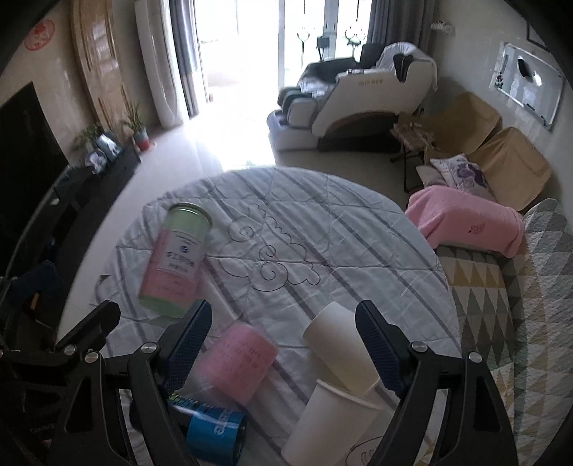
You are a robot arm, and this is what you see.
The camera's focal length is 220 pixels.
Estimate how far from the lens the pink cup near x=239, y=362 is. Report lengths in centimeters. 16.9 cm
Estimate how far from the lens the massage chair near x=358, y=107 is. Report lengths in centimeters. 126.6 cm
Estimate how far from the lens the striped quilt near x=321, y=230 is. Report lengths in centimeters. 31.1 cm
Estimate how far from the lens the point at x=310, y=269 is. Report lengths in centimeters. 28.1 cm
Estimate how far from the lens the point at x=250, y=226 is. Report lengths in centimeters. 31.8 cm
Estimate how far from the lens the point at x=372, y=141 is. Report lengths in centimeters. 159.2 cm
